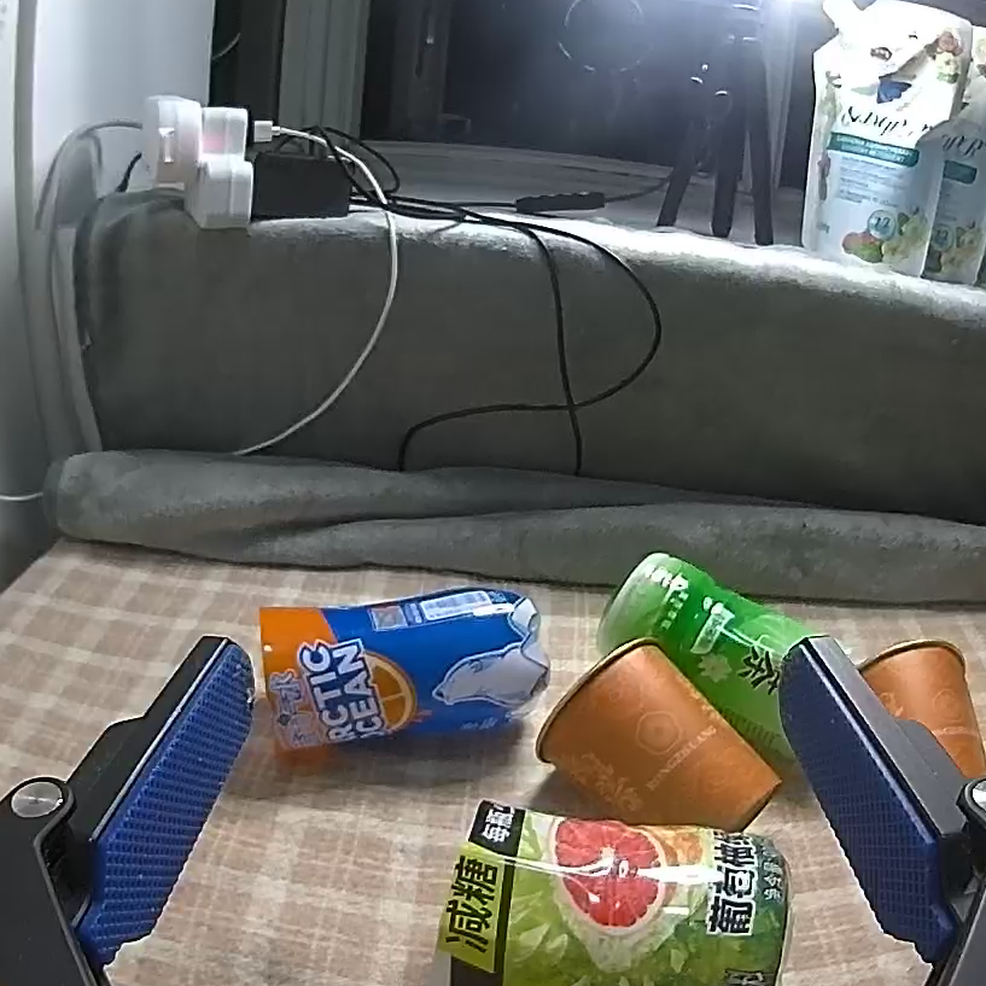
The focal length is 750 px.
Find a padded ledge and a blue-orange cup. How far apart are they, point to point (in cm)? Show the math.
Padded ledge: pixel (629, 353), depth ~ 43.3 cm
Blue-orange cup: pixel (400, 683), depth ~ 29.2 cm
Difference across the image ~ 19.0 cm
Depth difference = 43.3 - 29.2 = 14.1 cm
Distance = sqrt(difference across the image**2 + depth difference**2) = sqrt(19.0**2 + 14.1**2) = 23.7 cm
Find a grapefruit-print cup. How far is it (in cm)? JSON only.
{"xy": [616, 938], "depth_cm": 16.3}
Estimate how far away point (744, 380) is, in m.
0.439
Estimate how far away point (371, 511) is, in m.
0.437
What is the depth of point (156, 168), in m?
0.378
